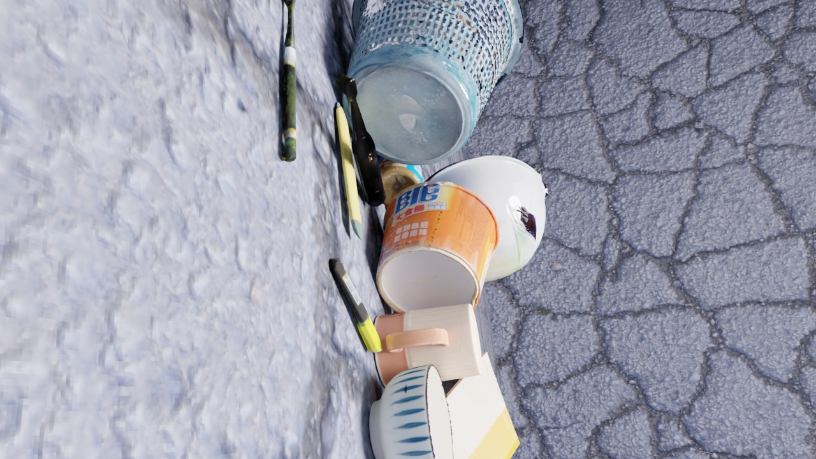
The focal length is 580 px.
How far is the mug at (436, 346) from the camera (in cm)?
63.2
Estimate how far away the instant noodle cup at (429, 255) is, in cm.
70.4
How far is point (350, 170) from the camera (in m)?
0.61
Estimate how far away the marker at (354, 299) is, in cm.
55.9
